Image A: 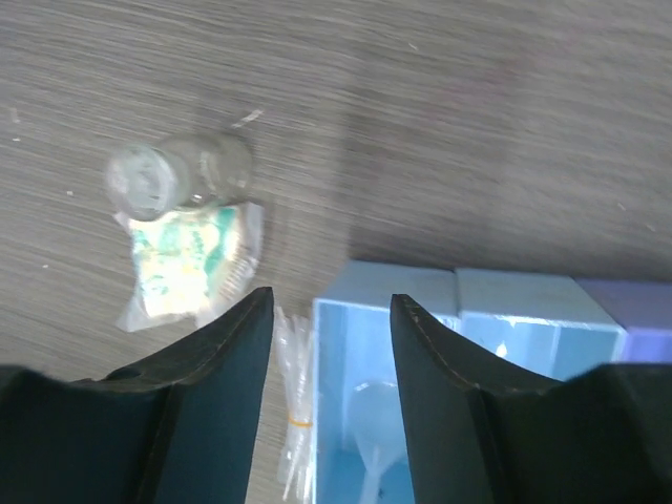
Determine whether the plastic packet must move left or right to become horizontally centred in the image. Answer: right
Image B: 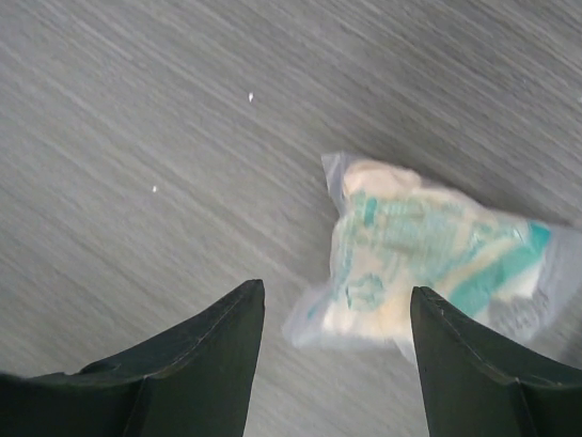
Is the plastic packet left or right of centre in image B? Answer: right
